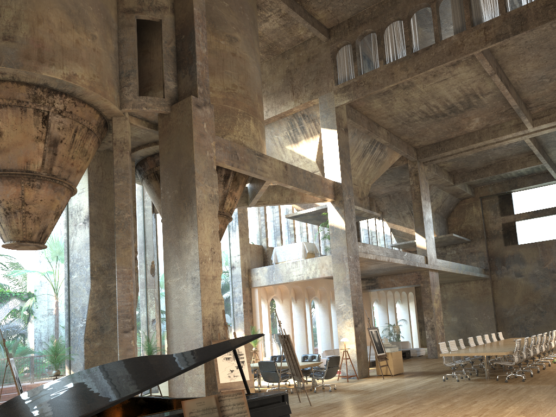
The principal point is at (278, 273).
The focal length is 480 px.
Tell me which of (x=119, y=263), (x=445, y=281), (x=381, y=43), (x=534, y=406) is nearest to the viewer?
(x=534, y=406)

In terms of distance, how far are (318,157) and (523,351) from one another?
9681 mm

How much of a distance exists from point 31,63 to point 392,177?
18.5 meters

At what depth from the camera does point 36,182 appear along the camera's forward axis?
9.14 metres

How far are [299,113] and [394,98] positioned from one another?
3.34 metres

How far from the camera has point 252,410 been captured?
2.42 meters

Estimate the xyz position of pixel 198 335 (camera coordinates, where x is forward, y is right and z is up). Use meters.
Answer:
(9.15, -1.52, -1.19)

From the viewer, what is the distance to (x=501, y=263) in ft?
91.6

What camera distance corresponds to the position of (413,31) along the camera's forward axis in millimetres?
14449

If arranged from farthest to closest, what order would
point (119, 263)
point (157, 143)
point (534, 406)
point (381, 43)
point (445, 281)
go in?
point (445, 281)
point (381, 43)
point (157, 143)
point (119, 263)
point (534, 406)

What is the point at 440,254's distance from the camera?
29.8 meters

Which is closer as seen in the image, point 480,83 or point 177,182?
point 177,182

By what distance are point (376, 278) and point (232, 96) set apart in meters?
12.7

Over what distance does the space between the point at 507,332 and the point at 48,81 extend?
2660 centimetres

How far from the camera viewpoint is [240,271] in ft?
58.8

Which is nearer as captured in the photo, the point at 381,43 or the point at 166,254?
the point at 166,254

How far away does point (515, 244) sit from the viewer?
1083 inches

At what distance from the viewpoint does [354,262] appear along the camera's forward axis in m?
15.4

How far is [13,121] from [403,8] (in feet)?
37.8

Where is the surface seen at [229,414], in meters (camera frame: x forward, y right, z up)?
(2.27, -0.23, -0.67)

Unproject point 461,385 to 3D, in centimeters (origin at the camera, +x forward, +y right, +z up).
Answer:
(1178, 452, -277)

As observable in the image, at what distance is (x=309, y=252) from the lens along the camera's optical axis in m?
17.7

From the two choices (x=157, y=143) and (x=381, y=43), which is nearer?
(x=157, y=143)
